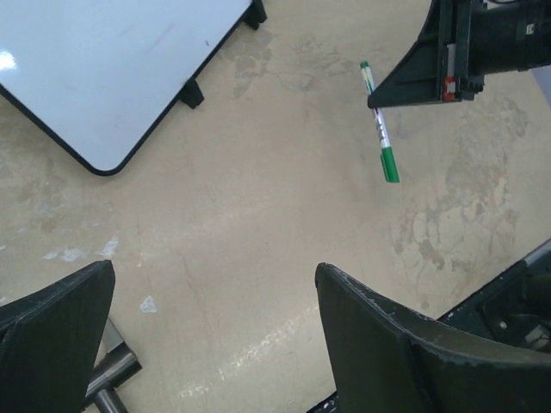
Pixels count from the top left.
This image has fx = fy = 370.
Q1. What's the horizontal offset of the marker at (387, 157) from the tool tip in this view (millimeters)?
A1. For the marker at (387, 157): 185mm to the right.

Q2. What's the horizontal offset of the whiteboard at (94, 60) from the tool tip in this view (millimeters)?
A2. For the whiteboard at (94, 60): 118mm to the left.

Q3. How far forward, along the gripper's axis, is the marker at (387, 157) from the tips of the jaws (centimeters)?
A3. Estimated 24.3cm.

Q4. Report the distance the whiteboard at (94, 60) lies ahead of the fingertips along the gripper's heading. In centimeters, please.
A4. About 24.6cm, forward only.

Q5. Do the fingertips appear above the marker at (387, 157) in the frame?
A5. No.

